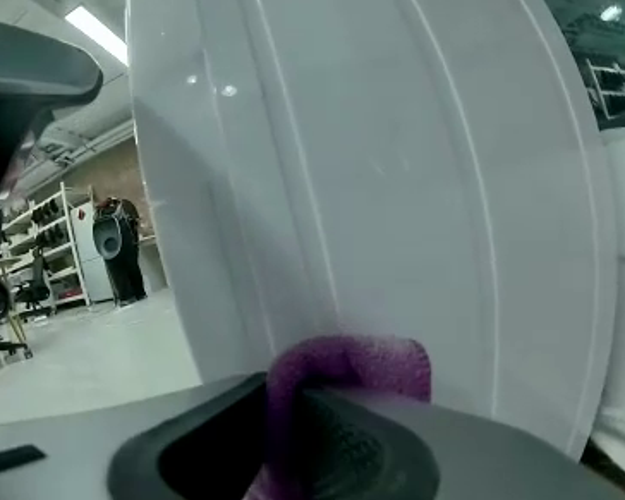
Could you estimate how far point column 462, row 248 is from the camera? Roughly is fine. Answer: 12 cm
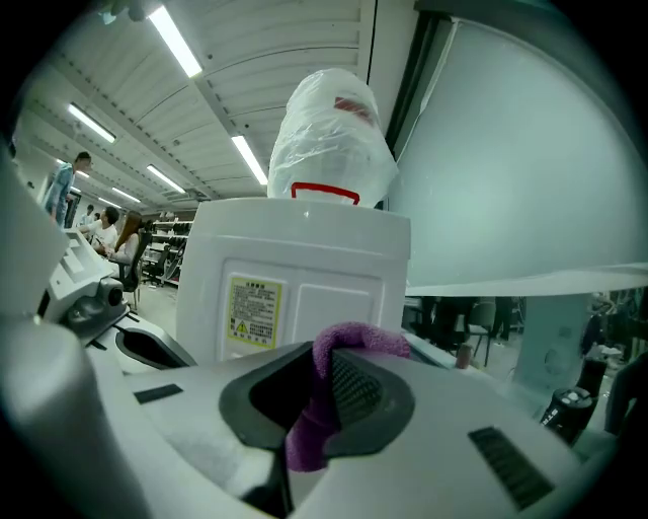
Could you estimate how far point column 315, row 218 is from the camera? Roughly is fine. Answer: 16 cm
